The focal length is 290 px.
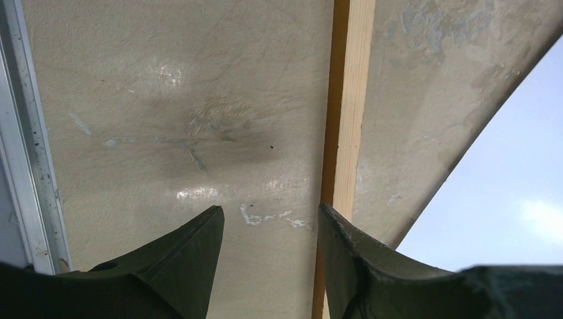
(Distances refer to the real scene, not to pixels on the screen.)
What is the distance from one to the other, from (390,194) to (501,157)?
10.2 centimetres

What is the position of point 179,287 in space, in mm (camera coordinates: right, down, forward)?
(-31, 37, 84)

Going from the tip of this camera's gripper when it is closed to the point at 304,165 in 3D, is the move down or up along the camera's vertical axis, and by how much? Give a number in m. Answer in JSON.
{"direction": "up", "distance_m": 0.023}

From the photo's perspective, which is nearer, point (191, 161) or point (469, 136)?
point (191, 161)

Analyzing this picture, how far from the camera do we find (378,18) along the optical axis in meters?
0.169

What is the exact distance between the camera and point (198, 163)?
17.0 centimetres

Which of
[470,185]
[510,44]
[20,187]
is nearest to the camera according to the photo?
[20,187]

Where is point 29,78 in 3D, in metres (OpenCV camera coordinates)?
(-0.137, -0.044, 0.151)

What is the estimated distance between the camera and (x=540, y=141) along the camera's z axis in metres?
0.235

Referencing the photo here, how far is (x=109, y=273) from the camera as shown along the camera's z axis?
60mm

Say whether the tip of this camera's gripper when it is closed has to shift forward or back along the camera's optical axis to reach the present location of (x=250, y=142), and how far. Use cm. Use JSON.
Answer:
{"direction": "forward", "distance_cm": 2.6}

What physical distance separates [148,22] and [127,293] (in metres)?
0.134

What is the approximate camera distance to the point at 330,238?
113 mm

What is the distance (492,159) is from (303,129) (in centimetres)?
16.3

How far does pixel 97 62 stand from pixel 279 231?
0.478 feet

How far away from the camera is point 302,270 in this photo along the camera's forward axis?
0.710 ft

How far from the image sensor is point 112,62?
14.3 centimetres

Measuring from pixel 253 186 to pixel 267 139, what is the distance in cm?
3.2

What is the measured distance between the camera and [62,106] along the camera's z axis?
14.4 centimetres

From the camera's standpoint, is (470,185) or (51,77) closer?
(51,77)

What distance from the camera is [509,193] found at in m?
0.245

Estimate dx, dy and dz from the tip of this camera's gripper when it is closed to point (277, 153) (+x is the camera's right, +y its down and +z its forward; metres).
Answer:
(0.003, -0.030, 0.033)

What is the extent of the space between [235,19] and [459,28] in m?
0.145

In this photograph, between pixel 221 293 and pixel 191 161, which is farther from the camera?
pixel 221 293

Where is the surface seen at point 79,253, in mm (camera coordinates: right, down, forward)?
(-125, 55, 170)

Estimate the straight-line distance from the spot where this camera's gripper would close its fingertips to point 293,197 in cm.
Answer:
4.7

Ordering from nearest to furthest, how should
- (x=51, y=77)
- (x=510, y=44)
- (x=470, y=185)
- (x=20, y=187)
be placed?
1. (x=51, y=77)
2. (x=20, y=187)
3. (x=510, y=44)
4. (x=470, y=185)
